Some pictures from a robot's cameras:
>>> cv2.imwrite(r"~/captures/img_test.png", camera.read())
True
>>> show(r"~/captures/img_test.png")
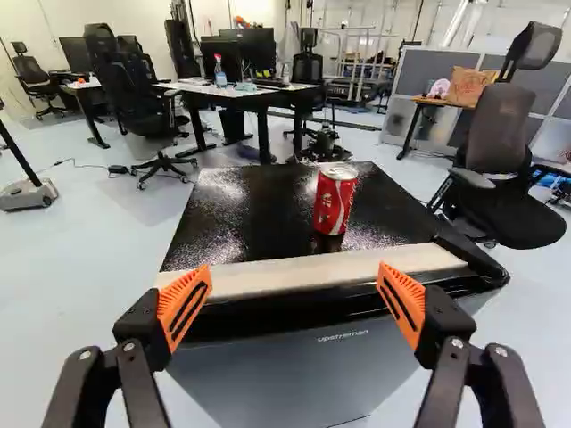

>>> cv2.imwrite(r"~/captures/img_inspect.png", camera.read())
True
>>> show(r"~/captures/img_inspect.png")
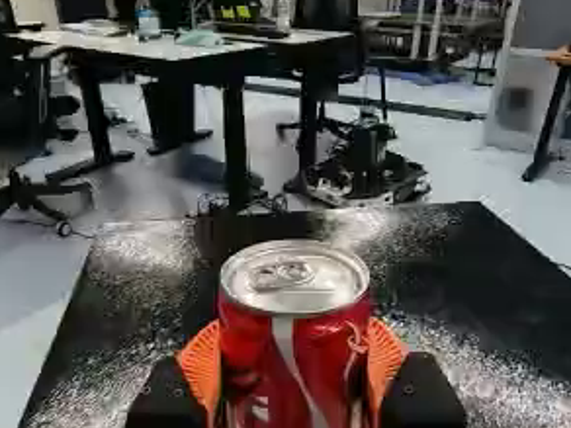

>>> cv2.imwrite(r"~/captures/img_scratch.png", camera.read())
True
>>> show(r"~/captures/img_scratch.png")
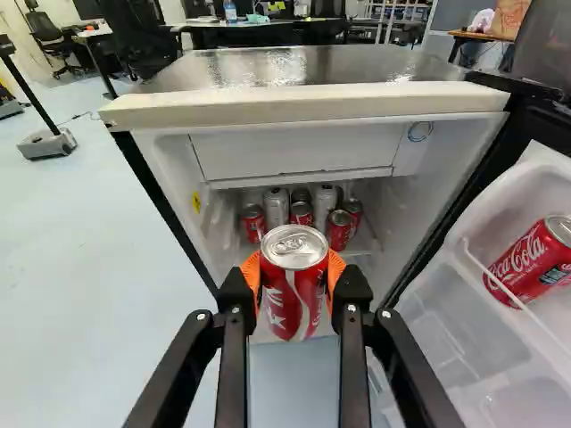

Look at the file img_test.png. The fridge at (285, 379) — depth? Roughly 13.6 in
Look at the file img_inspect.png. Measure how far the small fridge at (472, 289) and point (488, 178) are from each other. Roughly 107.7 in
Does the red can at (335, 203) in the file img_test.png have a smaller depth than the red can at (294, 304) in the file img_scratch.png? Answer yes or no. No
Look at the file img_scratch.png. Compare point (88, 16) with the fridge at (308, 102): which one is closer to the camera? The fridge at (308, 102)
